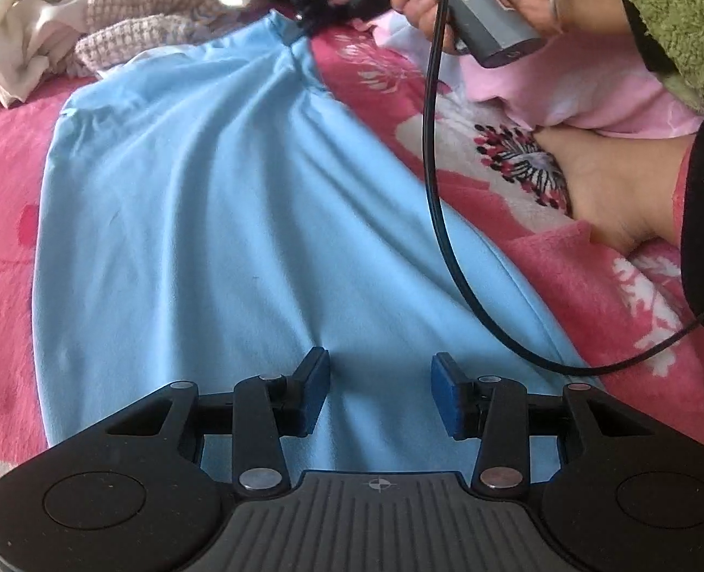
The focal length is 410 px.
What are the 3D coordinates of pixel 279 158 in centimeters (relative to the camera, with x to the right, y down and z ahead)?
(-4.5, -7.7, 23.8)

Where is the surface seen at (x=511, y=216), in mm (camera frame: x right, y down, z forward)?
(101, -44, 243)

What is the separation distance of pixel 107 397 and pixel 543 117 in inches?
14.71

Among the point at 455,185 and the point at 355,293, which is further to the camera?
the point at 455,185

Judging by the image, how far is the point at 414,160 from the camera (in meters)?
0.284

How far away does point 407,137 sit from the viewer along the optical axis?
0.306m

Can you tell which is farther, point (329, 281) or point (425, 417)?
point (329, 281)

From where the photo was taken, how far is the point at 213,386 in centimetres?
14.9

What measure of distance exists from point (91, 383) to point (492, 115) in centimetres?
38.3

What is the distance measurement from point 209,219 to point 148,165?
8.4 cm

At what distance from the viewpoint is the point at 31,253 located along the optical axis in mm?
197

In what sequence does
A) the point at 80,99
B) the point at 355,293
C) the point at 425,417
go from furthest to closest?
the point at 80,99 → the point at 355,293 → the point at 425,417

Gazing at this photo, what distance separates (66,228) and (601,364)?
0.309 m

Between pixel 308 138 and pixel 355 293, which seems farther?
pixel 308 138

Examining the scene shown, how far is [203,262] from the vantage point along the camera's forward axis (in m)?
0.187

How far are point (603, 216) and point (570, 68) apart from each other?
0.396 ft

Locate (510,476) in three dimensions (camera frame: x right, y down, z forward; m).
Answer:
(0.027, 0.034, 0.062)

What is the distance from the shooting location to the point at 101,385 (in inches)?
5.62

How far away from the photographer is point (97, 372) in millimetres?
146

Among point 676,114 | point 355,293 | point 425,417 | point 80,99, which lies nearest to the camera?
point 425,417

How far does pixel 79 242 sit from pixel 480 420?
0.723ft

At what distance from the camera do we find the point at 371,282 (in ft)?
0.617

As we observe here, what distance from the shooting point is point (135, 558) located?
4.2 centimetres
